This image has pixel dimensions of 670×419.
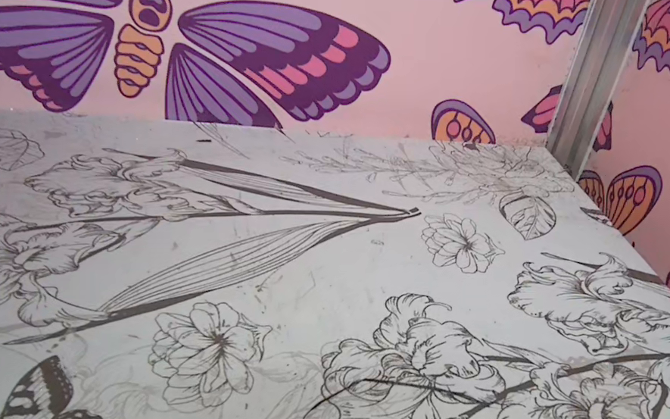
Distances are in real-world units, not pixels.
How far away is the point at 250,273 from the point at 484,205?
190 mm

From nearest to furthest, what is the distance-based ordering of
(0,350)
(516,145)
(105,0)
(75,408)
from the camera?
(75,408), (0,350), (105,0), (516,145)

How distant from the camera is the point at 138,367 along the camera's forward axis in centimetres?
23.7

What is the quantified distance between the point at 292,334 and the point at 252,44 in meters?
0.284

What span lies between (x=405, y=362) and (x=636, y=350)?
5.48 inches

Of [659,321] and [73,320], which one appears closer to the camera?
[73,320]

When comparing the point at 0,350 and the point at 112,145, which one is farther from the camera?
the point at 112,145

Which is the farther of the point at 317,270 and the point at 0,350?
the point at 317,270

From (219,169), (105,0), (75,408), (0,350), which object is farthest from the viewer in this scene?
(105,0)

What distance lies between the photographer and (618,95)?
18.85 inches

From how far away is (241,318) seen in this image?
0.880 feet

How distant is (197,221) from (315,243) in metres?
0.074

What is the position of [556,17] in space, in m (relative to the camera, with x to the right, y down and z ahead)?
(0.209, -0.166, 0.484)

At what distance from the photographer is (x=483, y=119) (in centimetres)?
52.3

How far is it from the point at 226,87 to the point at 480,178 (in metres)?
0.233

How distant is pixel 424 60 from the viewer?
0.489m

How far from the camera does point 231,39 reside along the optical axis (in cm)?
46.6

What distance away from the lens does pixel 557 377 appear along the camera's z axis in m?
0.248

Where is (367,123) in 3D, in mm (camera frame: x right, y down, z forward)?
(34, -75, 510)

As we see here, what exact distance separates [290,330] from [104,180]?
179 mm

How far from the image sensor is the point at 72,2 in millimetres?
445

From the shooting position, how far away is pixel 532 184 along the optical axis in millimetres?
427

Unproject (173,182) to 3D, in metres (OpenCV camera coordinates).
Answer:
(-0.107, -0.014, 0.372)
